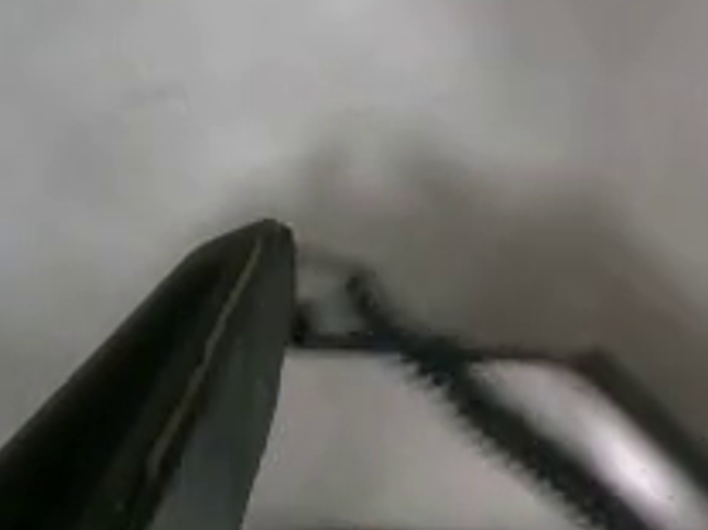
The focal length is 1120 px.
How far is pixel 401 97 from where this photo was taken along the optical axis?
798 millimetres

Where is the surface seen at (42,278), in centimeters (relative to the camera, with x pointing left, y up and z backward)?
(22.8, -1.2, -94.5)

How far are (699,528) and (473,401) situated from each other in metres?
0.12

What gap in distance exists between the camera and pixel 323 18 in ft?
2.71

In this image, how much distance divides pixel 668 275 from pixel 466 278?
0.14 m

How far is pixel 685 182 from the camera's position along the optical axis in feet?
2.37

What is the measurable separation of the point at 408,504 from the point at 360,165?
0.24 meters

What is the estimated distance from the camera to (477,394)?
0.53 m

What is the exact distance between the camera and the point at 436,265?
0.80m

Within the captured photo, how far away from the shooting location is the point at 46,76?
3.104 feet

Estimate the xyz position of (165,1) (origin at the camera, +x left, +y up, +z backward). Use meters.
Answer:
(0.130, 0.193, -0.887)

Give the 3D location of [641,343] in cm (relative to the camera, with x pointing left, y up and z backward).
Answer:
(-19.1, -5.3, -73.3)

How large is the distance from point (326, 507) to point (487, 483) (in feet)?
0.40

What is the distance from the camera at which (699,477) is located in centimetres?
51.4

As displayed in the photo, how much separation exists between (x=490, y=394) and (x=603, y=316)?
0.793ft

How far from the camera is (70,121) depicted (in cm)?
92.4

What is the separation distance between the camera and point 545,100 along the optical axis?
75.7 centimetres
